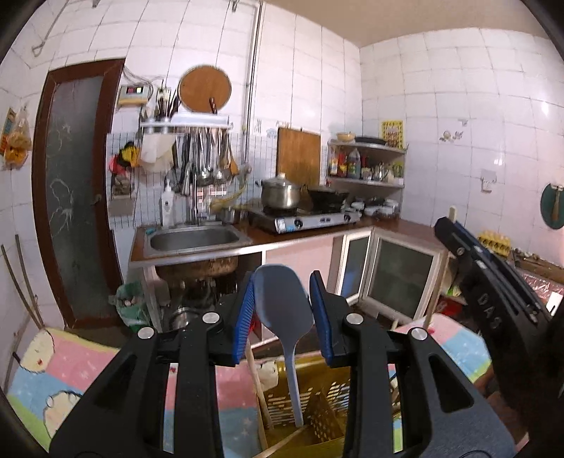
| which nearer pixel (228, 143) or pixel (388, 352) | pixel (388, 352) |
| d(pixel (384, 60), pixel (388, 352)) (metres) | 2.65 |
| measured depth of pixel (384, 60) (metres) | 1.66 |
